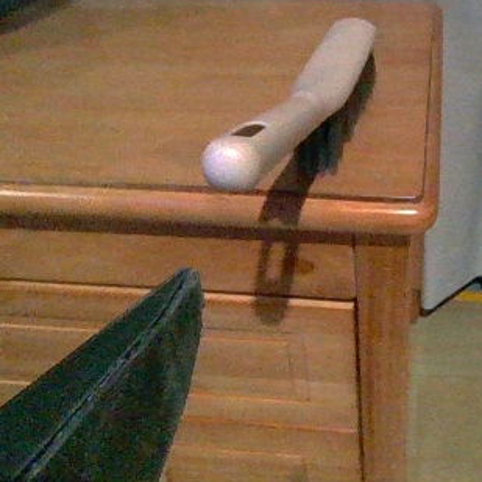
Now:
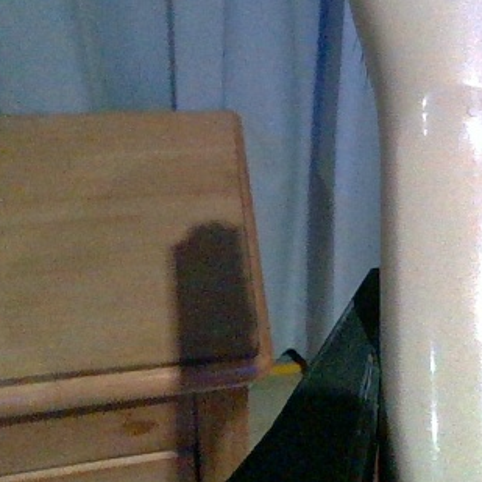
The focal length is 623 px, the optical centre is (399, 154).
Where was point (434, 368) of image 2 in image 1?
moved
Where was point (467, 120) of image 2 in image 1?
moved
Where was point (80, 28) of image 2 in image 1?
out of view
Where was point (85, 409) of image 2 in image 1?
[253, 233]
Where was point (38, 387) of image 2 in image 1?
[210, 197]
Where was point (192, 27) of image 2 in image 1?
out of view
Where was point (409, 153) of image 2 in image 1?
moved
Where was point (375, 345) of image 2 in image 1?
on the gripper
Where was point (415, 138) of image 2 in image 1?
out of view
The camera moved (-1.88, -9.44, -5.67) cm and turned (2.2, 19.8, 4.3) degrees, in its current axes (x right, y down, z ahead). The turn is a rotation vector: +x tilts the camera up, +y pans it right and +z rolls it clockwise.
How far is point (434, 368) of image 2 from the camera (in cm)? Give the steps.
Same point in image 1: it moved, so can't triangulate
Depth by eye: about 7.2 cm
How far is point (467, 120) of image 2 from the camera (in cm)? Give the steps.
Same point in image 1: it moved, so can't triangulate
Depth by eye: about 8.2 cm
